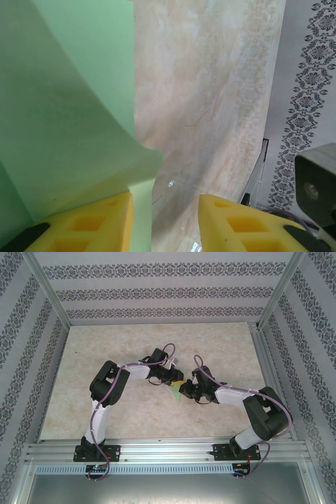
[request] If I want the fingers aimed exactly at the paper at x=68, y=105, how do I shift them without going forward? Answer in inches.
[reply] left 1.3 in, up 1.9 in
